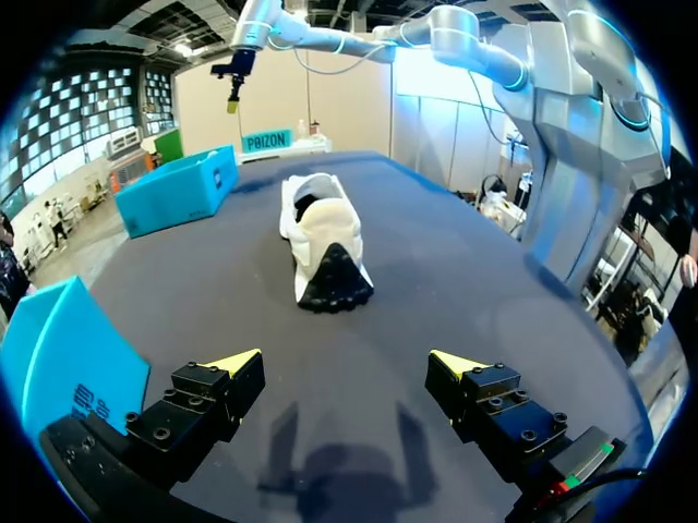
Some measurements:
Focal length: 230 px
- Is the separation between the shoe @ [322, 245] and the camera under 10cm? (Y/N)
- N
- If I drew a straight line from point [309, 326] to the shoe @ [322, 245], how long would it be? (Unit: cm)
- 9.1cm
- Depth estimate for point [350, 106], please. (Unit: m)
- 1.865m
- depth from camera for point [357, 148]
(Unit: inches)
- 84.5in
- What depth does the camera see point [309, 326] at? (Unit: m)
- 0.245m
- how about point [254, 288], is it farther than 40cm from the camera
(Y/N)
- N
